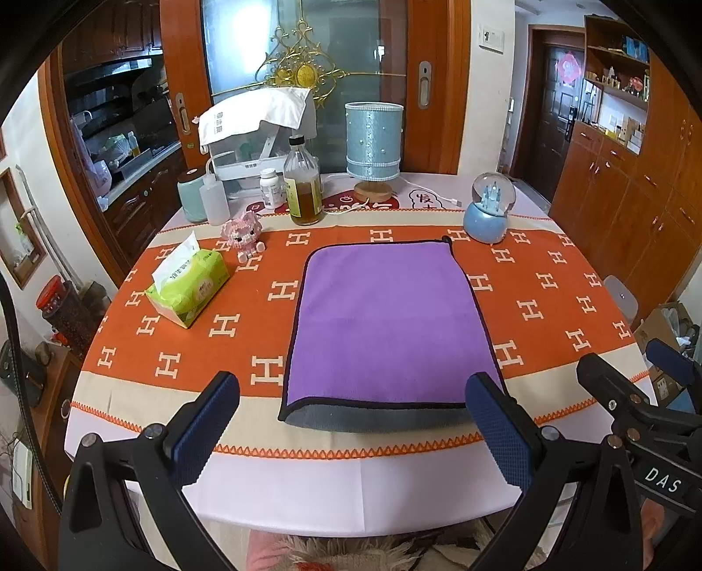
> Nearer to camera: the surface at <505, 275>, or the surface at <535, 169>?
The surface at <505, 275>
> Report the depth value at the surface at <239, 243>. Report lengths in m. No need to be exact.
0.48 m
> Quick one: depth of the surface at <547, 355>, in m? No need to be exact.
0.34 m
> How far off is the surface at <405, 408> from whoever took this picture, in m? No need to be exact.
0.30 m
